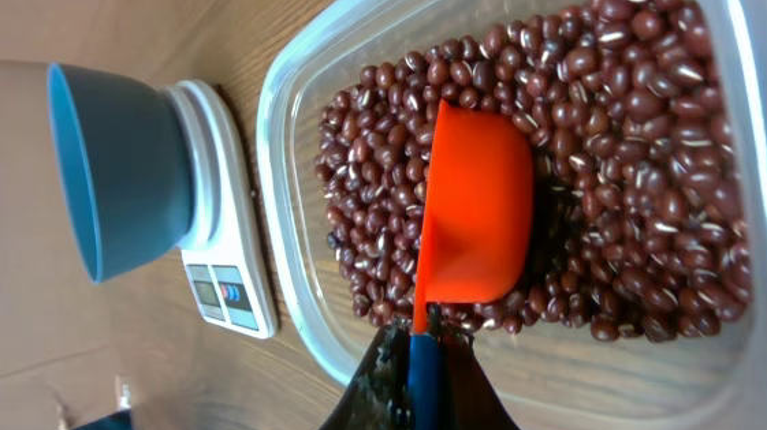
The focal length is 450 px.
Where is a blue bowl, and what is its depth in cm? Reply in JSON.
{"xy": [116, 130], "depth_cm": 28.8}
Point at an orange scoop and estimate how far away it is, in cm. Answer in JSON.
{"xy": [481, 171], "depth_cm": 12.0}
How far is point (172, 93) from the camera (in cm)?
34.3
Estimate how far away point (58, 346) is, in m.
0.92
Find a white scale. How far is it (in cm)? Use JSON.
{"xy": [220, 246], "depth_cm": 35.7}
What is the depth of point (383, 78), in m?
0.15
